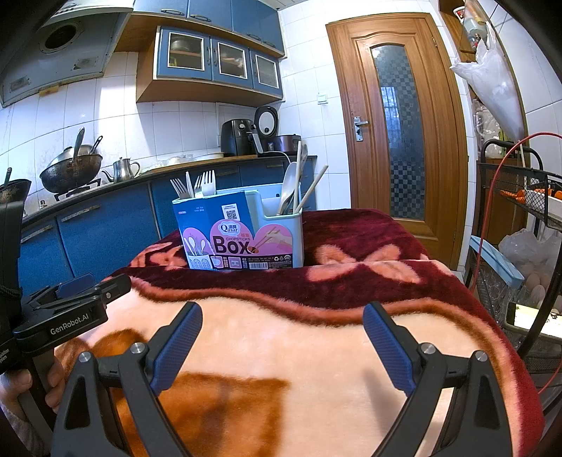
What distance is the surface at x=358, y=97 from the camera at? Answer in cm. Its depth is about 116.2 cm.
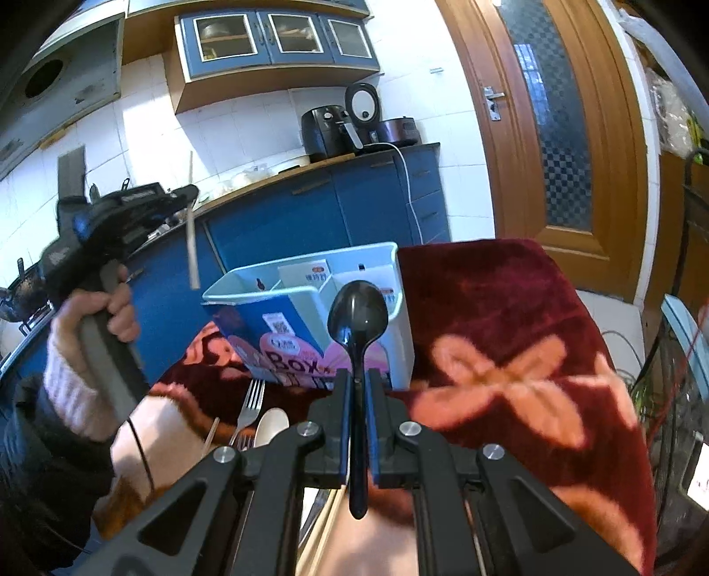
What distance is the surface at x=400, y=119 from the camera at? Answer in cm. Its depth is about 111.0 cm.
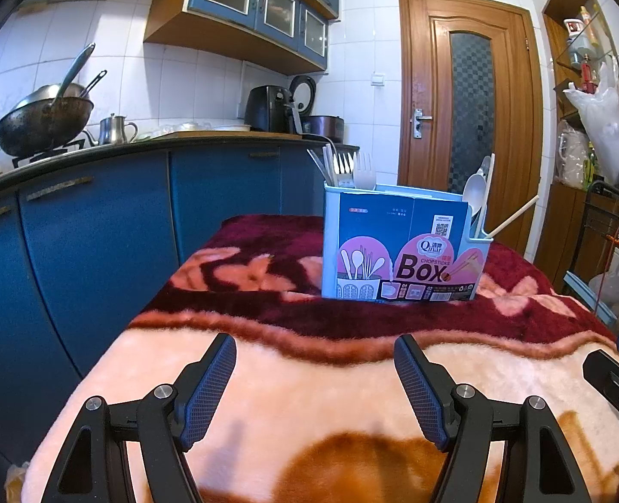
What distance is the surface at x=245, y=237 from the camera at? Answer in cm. Its depth is about 43.9 cm.
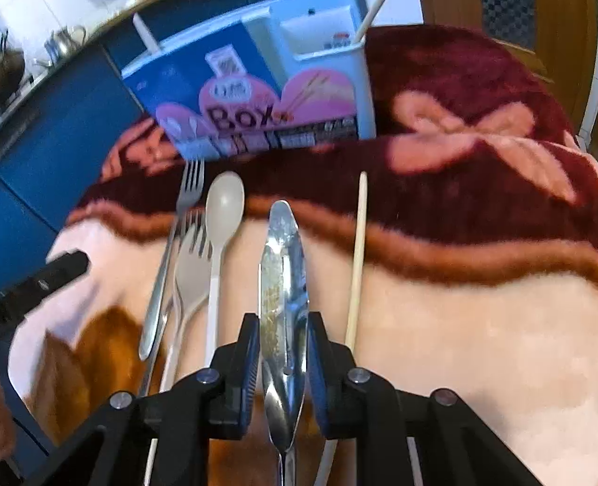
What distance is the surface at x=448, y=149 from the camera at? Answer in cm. Its depth is about 17.3 cm.
